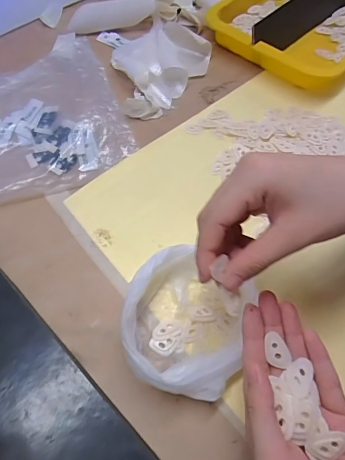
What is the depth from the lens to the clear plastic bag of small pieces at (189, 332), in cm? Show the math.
Edge pixels: (194, 246), (159, 389)
True span parallel to the image plane ≈ 12.1 cm
Apparent span = √((194 − 159)² + (389 − 246)²) = 147 px
Focal length ≈ 370 px
Depth = focal length × true span ÷ apparent span = 370 × 12.1 ÷ 147 = 30.5 cm
